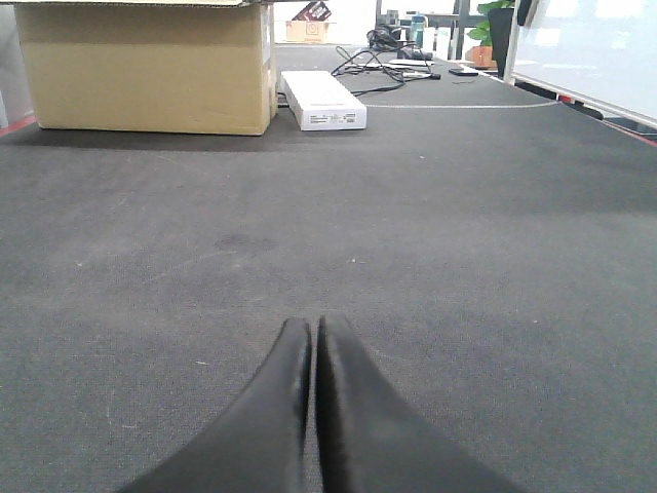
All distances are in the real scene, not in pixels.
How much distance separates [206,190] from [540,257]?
448 mm

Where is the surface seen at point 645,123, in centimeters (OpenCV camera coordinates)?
(69.4, -21.0, 107.5)

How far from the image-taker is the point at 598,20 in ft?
4.103

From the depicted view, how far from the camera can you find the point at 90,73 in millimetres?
977

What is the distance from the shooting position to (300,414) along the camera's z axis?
77 millimetres

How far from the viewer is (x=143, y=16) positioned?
36.16 inches

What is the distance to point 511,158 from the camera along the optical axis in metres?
0.897

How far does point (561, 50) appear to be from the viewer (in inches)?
56.36

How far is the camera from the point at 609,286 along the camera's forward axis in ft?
1.620

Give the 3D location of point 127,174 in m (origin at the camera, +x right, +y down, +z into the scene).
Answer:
(-0.293, -0.077, 0.796)

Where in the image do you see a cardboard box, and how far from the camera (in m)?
[144,67], 0.974 m

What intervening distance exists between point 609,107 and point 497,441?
3.712 feet

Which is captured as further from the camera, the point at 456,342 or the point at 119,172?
the point at 119,172

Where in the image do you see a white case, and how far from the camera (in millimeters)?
(323, 101), 1138 millimeters

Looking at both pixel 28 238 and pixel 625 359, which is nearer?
pixel 625 359

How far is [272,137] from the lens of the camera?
102.7 cm

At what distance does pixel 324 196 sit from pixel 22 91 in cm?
76.5

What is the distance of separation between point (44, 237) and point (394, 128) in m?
0.746
